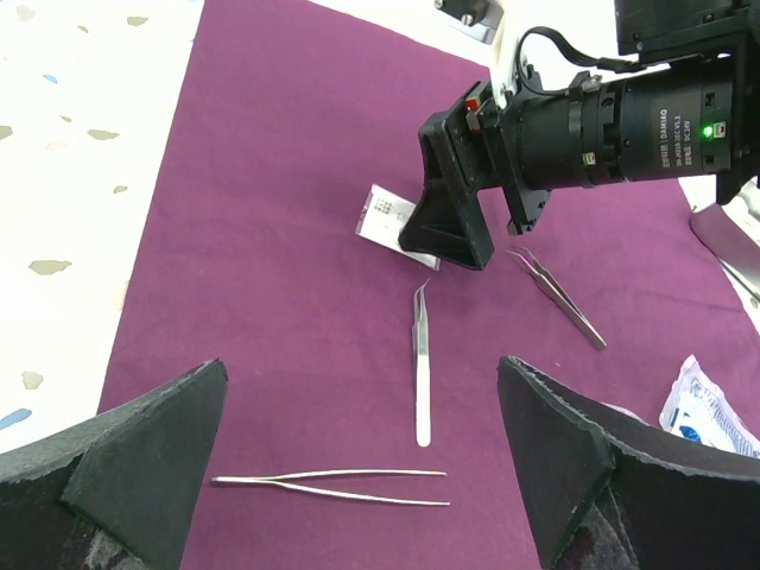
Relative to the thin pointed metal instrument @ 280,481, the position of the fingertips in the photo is higher.
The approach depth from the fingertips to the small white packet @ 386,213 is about 210 mm.
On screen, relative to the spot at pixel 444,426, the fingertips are higher.
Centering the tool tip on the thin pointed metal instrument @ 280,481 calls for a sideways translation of 48 mm left.
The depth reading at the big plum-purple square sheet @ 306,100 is 404 mm.
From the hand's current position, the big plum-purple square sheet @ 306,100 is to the left.
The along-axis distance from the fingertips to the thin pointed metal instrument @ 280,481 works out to 6 mm.
